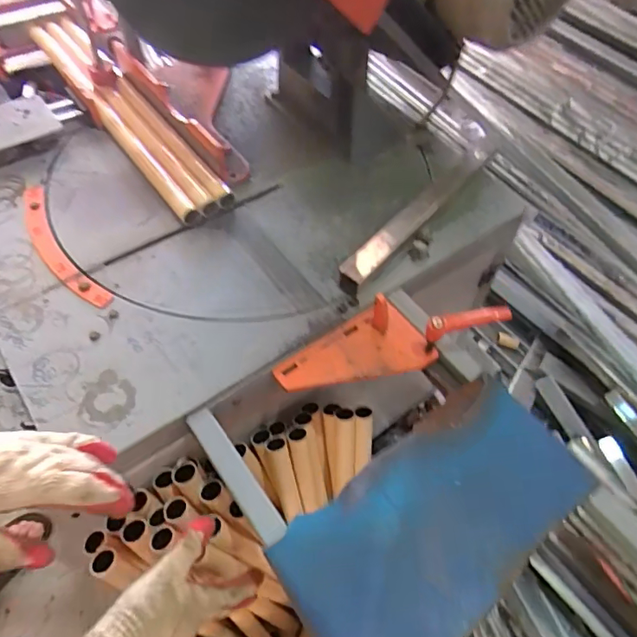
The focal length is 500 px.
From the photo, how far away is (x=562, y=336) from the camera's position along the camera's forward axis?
114.4 cm

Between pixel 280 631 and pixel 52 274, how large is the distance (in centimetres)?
66.8

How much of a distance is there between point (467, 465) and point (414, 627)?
0.162 metres

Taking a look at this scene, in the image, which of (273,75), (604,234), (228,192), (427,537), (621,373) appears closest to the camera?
(427,537)

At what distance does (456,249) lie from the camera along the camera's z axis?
69.0 centimetres

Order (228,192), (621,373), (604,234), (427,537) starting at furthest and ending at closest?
(604,234)
(621,373)
(228,192)
(427,537)

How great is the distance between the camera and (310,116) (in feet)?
2.691

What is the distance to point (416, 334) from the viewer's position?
0.594 m

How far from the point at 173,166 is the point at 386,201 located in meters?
0.318

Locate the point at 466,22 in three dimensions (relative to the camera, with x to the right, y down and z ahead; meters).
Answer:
(0.207, -0.416, 0.701)

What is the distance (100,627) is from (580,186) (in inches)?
62.62

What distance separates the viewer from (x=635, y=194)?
144.6 centimetres

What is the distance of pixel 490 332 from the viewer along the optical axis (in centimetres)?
129.2

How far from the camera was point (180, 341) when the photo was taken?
0.592 metres

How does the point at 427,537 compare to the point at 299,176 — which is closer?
the point at 427,537

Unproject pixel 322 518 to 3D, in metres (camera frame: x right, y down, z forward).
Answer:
(0.004, 0.192, 0.476)

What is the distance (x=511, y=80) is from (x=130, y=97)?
1405mm

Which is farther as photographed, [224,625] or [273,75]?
[273,75]

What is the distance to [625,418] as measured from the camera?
1068 millimetres

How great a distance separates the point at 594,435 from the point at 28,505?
3.470 feet

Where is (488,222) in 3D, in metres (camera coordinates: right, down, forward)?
(0.243, -0.137, 0.710)

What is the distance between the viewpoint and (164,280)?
2.103 ft

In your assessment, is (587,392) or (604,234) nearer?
(587,392)
